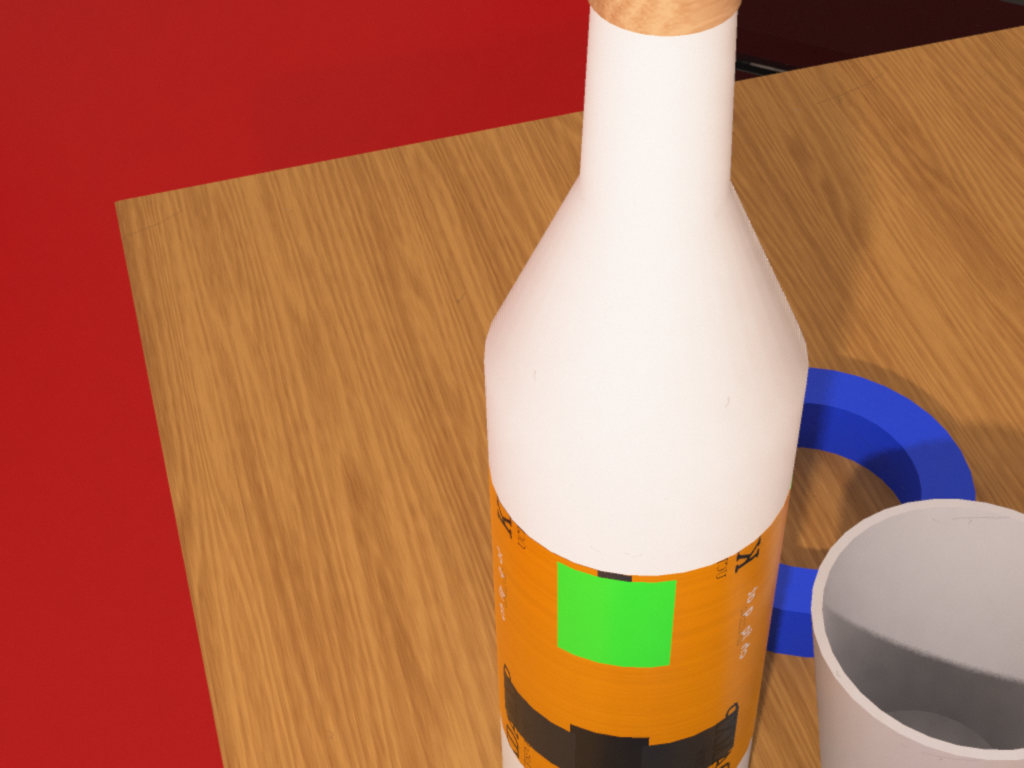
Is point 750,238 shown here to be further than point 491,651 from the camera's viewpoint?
No

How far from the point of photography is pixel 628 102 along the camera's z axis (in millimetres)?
324

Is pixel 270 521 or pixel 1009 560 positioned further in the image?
pixel 270 521

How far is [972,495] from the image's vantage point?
0.57m

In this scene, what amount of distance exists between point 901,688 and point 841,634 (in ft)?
0.16

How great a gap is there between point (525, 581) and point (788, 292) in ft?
0.98

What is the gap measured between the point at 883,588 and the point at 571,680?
0.387 feet

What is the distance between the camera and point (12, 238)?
5.905 feet

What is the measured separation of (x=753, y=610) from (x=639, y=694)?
36 mm

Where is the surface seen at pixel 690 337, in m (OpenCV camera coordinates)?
(0.038, -0.010, 0.354)

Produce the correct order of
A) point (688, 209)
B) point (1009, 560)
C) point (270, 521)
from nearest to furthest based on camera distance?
point (688, 209)
point (1009, 560)
point (270, 521)

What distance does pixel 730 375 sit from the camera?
1.183ft

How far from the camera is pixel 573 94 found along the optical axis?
1961mm

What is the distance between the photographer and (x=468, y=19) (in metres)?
2.08

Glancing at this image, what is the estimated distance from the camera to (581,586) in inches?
15.72

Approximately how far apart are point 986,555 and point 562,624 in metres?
0.15

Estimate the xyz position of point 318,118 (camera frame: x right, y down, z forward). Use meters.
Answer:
(-0.225, -0.309, 1.938)

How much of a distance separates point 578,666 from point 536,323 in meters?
0.10

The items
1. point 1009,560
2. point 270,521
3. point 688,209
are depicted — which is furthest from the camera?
point 270,521

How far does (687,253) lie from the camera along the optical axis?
13.64 inches

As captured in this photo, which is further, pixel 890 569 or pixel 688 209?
pixel 890 569

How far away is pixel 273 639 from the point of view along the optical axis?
56.3 centimetres

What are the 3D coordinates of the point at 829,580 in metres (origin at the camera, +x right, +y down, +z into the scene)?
(0.089, 0.055, 0.468)
